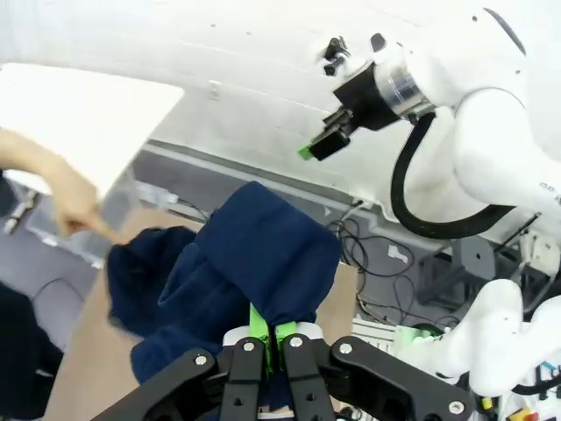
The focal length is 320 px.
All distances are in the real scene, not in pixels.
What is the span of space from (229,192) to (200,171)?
0.25 m

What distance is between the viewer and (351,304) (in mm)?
715

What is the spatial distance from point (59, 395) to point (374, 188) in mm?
1830

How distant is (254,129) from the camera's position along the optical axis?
1743 millimetres

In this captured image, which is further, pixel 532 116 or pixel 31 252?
pixel 31 252

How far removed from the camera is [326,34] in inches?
47.92

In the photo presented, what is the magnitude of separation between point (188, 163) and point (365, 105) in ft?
5.90

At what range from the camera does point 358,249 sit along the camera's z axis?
185.0 centimetres

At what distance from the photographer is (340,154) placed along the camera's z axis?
1.74m

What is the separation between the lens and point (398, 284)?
1.77m

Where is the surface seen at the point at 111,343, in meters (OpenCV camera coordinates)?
(-0.352, 0.272, 0.561)

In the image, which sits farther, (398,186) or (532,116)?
(532,116)

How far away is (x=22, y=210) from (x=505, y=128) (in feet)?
7.32

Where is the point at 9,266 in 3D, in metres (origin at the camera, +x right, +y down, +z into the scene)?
(-1.574, 0.305, 1.338)

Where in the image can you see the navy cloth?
(255,264)

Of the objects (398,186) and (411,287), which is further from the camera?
(411,287)

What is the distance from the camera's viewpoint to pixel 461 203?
163.1 centimetres

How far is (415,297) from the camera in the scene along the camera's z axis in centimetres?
173.9
